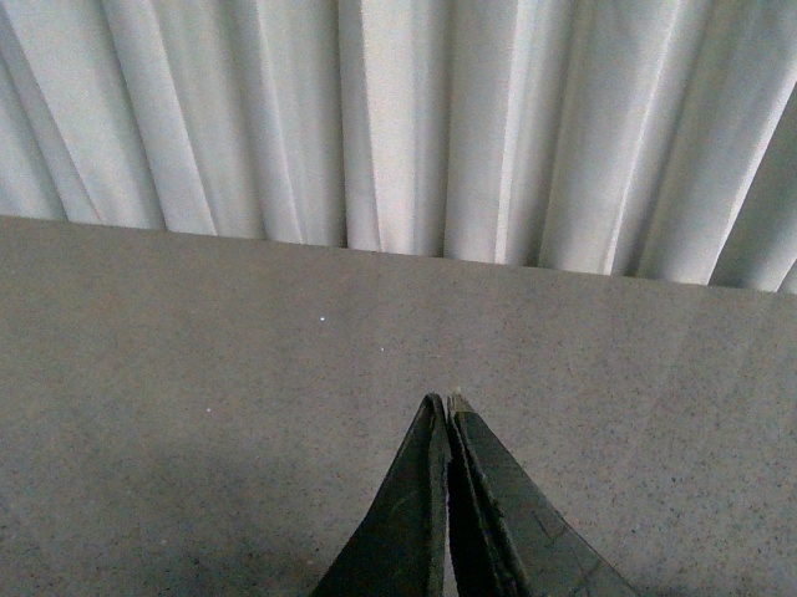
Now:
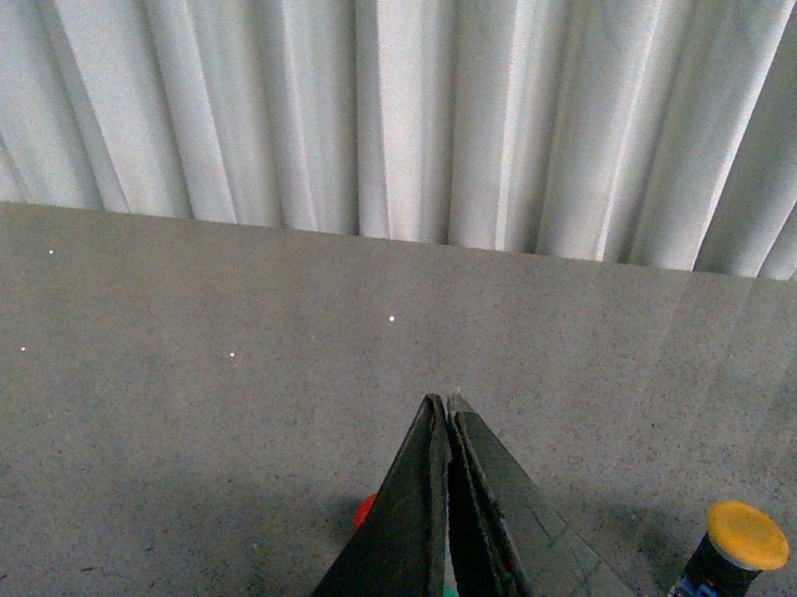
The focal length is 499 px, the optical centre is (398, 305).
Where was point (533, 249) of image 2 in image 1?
[535, 262]
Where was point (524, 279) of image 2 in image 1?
[527, 297]
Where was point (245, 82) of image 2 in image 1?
[219, 84]
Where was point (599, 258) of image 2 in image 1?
[607, 272]
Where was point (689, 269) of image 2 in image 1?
[704, 283]
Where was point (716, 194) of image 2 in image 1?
[736, 204]
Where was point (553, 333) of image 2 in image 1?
[560, 364]
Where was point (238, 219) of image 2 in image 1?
[216, 231]
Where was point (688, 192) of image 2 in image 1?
[705, 202]
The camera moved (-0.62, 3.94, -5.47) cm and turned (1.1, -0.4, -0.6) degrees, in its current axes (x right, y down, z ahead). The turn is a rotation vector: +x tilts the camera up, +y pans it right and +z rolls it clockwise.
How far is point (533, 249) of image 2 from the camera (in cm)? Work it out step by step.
In image 1: (535, 262)
Lens distortion: small
Corrected for the turn = (535, 262) rotated by (-1.1, 0.4, 0.6) degrees = (539, 273)
Parallax in y = 273 - 249 = 24 px
Pixels from centre = 273 - 305 = -32 px
Depth = (focal length × move down - pixels from centre × move ahead) / parallax = (499 × 3.94 - (-32) × (-5.47)) / 24 = (1966.06 - 175.04) / 24 = 1791.02 / 24 = 74.6 cm
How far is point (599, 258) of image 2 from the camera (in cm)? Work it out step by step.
In image 1: (607, 272)
Lens distortion: small
Corrected for the turn = (607, 272) rotated by (-1.1, 0.4, 0.6) degrees = (611, 284)
Parallax in y = 284 - 258 = 26 px
Pixels from centre = 284 - 305 = -21 px
Depth = (focal length × move down - pixels from centre × move ahead) / parallax = (499 × 3.94 - (-21) × (-5.47)) / 26 = (1966.06 - 114.87) / 26 = 1851.19 / 26 = 71.2 cm
